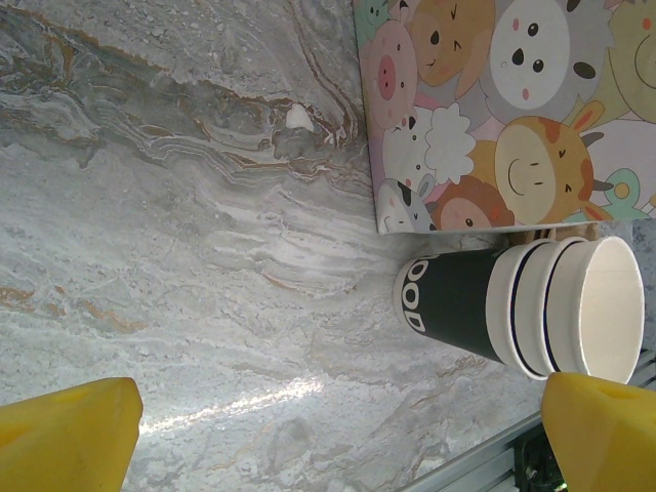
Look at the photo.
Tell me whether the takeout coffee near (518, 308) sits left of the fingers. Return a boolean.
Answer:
false
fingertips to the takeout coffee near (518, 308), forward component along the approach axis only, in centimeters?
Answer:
12 centimeters
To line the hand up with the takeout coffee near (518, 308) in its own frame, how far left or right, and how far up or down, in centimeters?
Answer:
right by 10 centimeters, down by 6 centimeters
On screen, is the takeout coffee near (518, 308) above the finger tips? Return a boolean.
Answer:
true
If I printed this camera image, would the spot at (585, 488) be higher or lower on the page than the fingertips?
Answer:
lower
